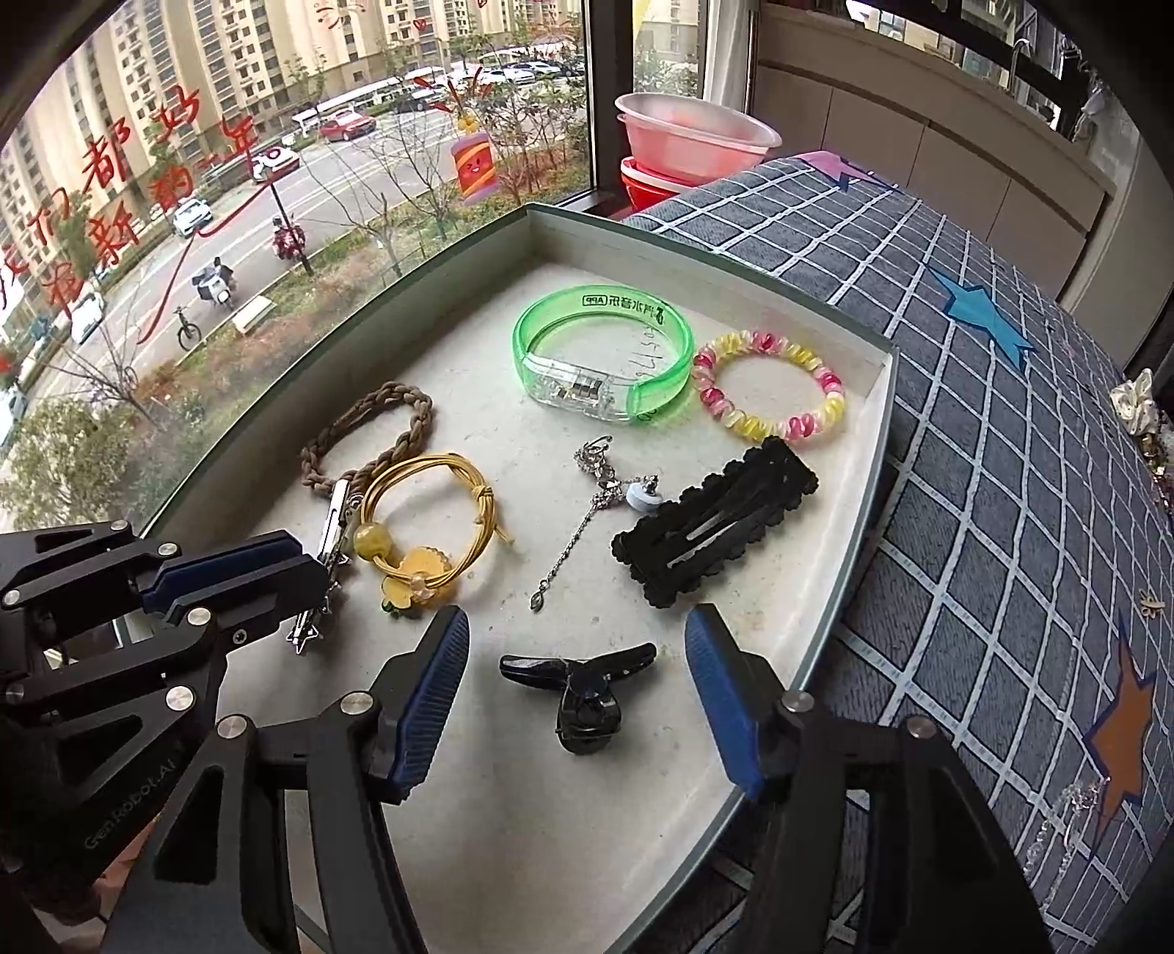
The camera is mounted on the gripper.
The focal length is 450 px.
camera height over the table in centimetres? 14
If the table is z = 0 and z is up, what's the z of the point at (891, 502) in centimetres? 0
